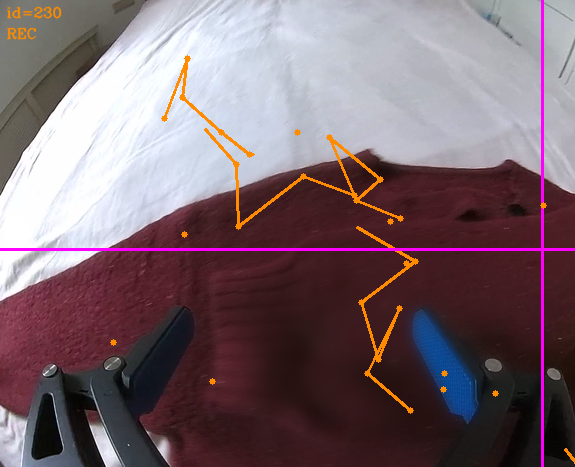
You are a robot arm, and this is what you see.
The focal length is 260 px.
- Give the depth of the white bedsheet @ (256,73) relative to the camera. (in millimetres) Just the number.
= 319
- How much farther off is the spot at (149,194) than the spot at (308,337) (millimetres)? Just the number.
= 74
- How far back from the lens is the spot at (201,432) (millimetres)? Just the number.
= 133
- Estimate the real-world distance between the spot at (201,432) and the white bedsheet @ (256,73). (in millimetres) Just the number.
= 408
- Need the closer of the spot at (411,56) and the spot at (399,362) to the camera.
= spot at (399,362)
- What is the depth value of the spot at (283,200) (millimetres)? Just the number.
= 203
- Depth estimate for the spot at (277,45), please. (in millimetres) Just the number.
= 367
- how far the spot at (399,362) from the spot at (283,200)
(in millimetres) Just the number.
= 146
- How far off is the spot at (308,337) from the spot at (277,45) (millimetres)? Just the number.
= 445
